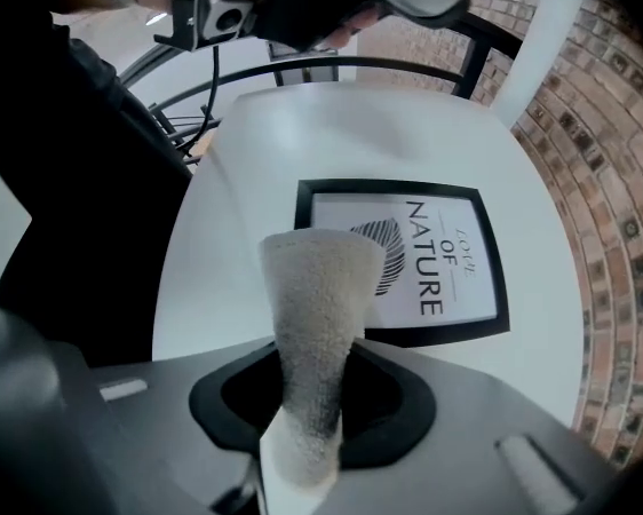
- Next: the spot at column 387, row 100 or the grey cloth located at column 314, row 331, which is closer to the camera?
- The grey cloth located at column 314, row 331.
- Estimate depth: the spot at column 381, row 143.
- 18.6 centimetres.
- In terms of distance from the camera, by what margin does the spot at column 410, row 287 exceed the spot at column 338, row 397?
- 5.1 centimetres.
